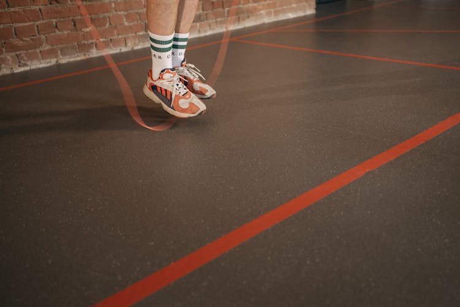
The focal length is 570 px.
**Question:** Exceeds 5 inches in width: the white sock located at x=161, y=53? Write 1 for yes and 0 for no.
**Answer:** 0

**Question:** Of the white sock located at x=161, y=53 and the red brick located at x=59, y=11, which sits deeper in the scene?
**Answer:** red brick

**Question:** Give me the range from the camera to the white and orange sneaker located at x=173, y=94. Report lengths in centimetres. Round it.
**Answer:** 204

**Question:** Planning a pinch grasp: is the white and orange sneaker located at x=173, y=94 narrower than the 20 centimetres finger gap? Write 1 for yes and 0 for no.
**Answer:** 1

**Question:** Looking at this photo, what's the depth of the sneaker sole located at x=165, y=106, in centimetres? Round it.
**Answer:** 207

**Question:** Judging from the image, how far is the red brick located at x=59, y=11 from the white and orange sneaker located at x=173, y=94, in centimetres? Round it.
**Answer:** 140

